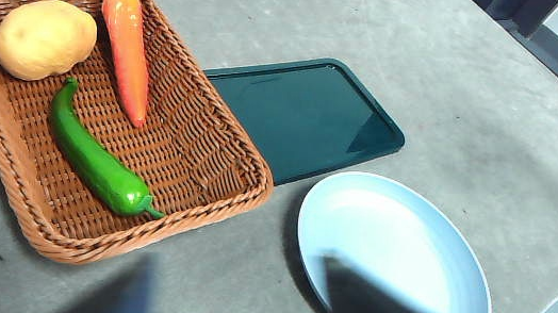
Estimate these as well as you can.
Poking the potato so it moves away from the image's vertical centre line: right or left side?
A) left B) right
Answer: B
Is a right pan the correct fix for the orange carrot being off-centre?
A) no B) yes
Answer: A
